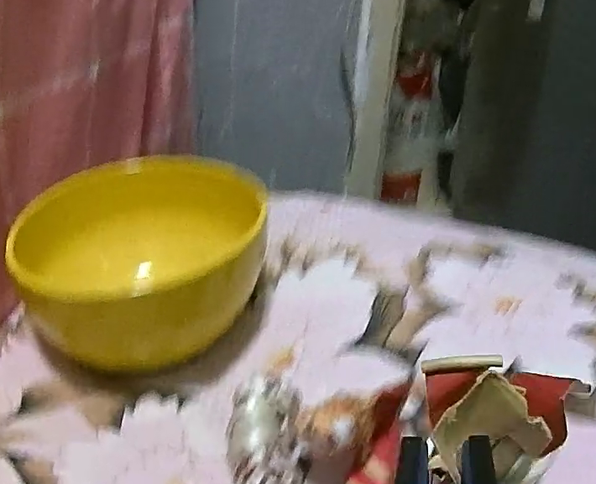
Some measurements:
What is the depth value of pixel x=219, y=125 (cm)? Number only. 66.8
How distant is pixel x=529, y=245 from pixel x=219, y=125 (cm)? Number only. 46.3
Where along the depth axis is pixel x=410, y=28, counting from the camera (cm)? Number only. 146.6
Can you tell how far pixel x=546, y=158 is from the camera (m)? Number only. 1.005
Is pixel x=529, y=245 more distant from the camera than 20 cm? Yes
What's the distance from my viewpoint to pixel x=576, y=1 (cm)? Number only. 83.8
